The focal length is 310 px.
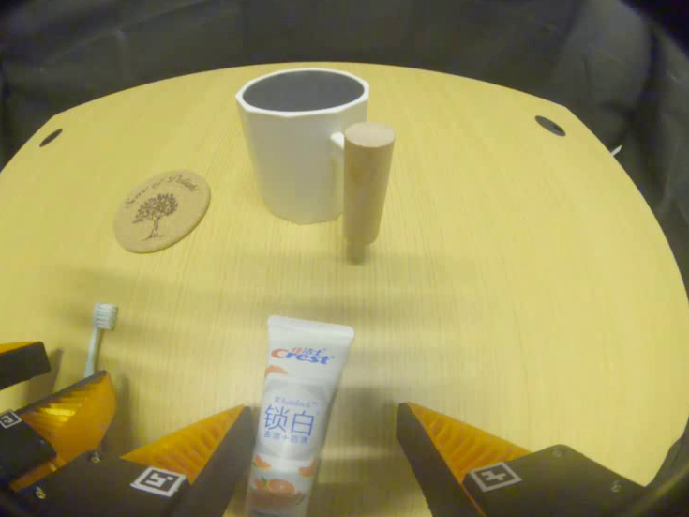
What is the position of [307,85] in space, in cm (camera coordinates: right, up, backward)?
(-2.4, 14.0, -18.1)

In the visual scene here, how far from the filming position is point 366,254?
210mm

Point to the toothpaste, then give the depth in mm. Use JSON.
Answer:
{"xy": [292, 429], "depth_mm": 126}

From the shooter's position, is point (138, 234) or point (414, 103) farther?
point (414, 103)

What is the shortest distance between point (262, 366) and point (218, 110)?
0.34 meters

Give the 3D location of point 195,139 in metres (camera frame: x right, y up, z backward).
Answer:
(-0.161, 0.151, -0.278)

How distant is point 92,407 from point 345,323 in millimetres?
161

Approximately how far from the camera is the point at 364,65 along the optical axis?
420 mm

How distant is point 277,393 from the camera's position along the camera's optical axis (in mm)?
138

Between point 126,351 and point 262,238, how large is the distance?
13.7cm

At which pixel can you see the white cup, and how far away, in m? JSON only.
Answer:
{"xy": [303, 143], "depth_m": 0.154}

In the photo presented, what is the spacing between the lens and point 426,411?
0.420 ft

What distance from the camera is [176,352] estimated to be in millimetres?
162

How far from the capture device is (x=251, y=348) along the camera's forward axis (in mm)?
170

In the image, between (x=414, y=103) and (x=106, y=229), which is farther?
(x=414, y=103)

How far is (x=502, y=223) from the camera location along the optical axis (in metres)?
0.23

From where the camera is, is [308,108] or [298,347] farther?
[308,108]

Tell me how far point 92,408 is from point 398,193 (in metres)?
0.27

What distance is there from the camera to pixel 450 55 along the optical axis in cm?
44.0
